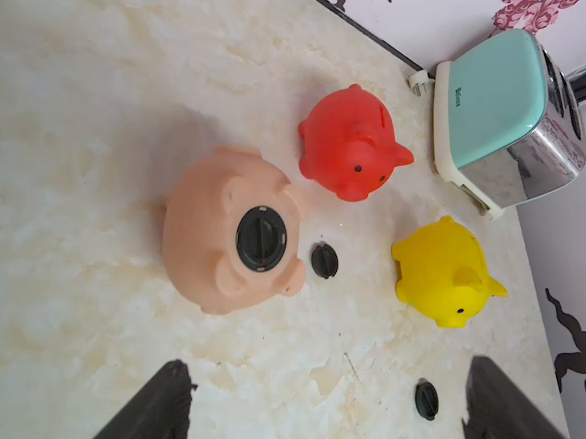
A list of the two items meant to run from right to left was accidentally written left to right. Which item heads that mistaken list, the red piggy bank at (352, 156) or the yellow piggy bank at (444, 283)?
The red piggy bank
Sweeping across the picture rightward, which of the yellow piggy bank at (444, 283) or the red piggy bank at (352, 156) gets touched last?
The yellow piggy bank
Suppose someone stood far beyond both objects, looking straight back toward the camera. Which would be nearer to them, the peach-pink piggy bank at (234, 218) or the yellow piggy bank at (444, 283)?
The yellow piggy bank
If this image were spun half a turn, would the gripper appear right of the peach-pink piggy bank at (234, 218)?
No
